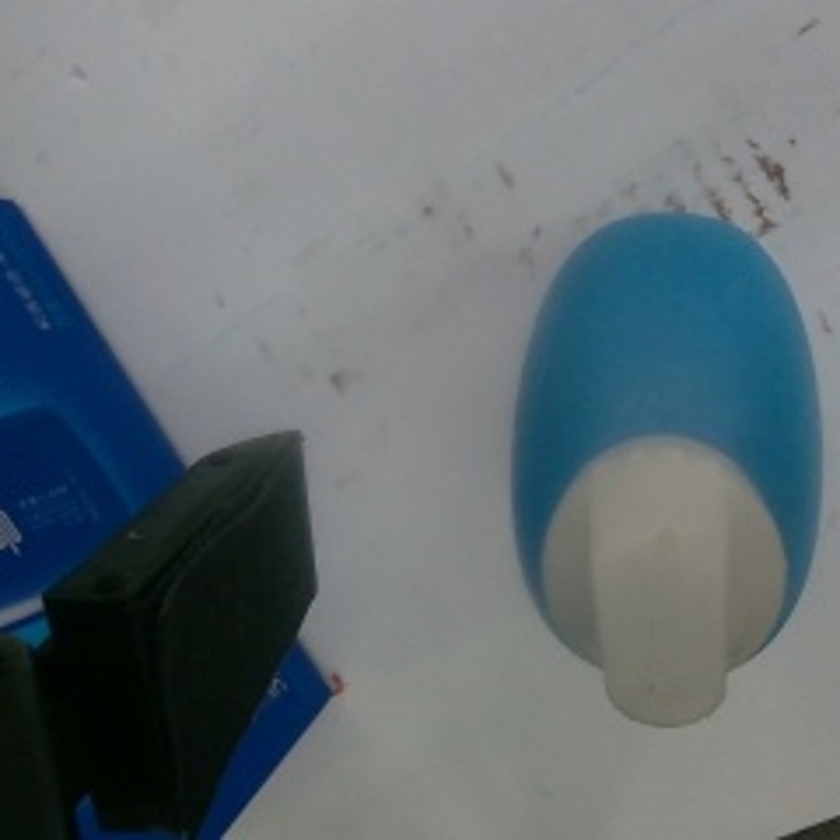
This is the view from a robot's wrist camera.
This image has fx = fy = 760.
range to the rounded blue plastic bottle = 11.4cm.
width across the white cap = 3.2cm.
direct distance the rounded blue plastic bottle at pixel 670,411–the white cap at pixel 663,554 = 2.6cm.
